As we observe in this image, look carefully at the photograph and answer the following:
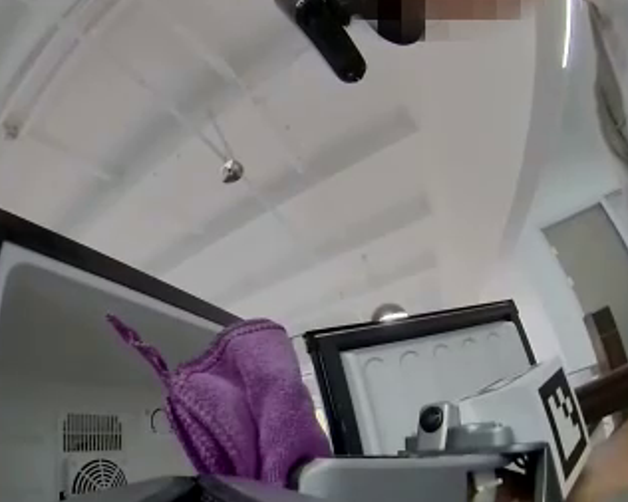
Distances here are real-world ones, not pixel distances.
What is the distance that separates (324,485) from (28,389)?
0.326 metres

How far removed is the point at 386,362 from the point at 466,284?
5797mm

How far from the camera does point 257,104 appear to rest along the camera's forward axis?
8.700 ft

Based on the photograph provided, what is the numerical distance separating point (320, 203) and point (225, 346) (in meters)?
3.726

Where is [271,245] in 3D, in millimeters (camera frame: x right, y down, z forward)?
(-552, -87, 4057)

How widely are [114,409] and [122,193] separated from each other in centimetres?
302.2

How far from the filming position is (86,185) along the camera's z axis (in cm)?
240.3

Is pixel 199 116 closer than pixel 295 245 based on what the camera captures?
Yes

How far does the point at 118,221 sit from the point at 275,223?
6.171ft

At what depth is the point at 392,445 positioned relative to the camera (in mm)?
362

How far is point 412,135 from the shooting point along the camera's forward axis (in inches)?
138.71

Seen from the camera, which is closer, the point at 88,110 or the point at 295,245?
the point at 88,110

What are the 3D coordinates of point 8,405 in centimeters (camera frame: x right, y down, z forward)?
(-29.8, 14.9, 16.7)

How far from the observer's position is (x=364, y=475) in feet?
0.335

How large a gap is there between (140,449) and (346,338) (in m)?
0.338

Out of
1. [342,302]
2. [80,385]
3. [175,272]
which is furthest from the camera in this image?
[342,302]

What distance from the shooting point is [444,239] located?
496.6 cm

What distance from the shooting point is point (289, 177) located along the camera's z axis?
3.439m

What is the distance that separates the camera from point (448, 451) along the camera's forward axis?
0.556ft

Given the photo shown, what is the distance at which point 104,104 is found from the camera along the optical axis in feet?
6.548

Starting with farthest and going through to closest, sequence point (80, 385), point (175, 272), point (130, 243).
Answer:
point (175, 272) > point (130, 243) > point (80, 385)

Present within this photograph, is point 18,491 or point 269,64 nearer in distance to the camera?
point 18,491

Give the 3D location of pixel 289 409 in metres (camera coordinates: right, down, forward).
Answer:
(-0.007, 0.066, 0.117)
